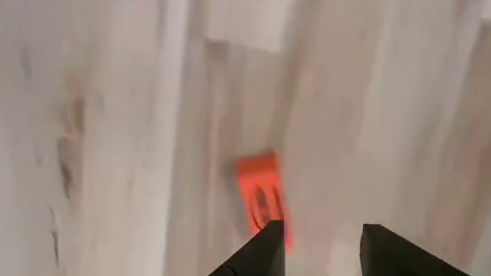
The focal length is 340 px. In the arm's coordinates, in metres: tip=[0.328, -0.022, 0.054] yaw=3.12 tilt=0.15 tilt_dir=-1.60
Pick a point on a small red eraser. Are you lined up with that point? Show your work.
Small red eraser: pixel (265, 199)
Spot straight below the gripper: (314, 186)
Error right in the picture ≈ -0.025 m
Error up in the picture ≈ -0.006 m
Picture right, in the arm's axes = (cos(yaw), sin(yaw)) = (cos(3.12), sin(3.12)) = (-1.000, 0.022)
Picture up, in the arm's axes = (-sin(yaw), cos(yaw)) = (-0.022, -1.000)
Move = error right * picture right + error up * picture up = -0.025 * (-1.000, 0.022) + (-0.006) * (-0.022, -1.000) = (0.025, 0.005) m
Goal = tip + move = (0.328, -0.022) + (0.025, 0.005) = (0.353, -0.017) m
Length of the move = sqrt(0.025^2 + 0.005^2) = 0.025 m
Lined up (within 0.02 m)? 0.025 >= 0.02, so no
